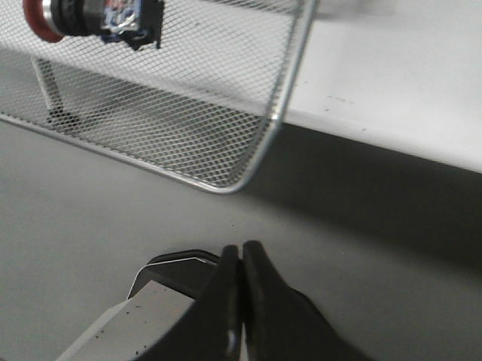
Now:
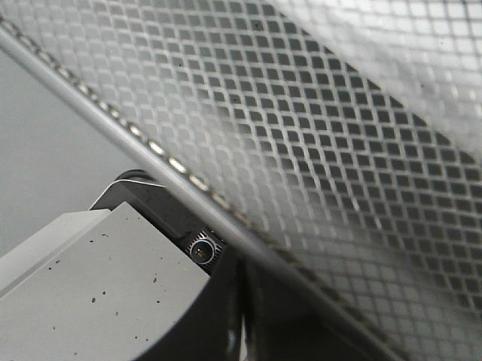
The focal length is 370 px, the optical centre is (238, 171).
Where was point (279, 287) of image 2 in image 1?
on the gripper
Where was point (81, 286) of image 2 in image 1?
[126, 347]
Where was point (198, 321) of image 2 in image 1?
on the gripper
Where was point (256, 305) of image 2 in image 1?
on the gripper
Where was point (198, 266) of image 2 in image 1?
hidden
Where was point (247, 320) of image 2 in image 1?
on the gripper
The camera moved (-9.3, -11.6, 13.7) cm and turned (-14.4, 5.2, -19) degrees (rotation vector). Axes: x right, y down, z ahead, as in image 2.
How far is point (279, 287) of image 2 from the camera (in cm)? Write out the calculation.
Same point in image 1: it moves with the camera, so can't triangulate
Estimated depth ≈ 8.5 cm
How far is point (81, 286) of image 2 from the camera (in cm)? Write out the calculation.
Same point in image 1: (126, 347)
Lens distortion: small
Corrected for the turn = (126, 347) rotated by (14.4, -5.2, 19) degrees = (63, 201)
Disparity in y = 201 − 286 = -85 px
Pixels from centre = 201 − 171 = 30 px
Depth = (focal length × move down − pixels from centre × move ahead) ÷ disparity = (370 × (-11.6) − 30 × 13.7) ÷ (-85) = (-4292 − 411) ÷ (-85) = -4703 ÷ (-85) = 55.3 cm
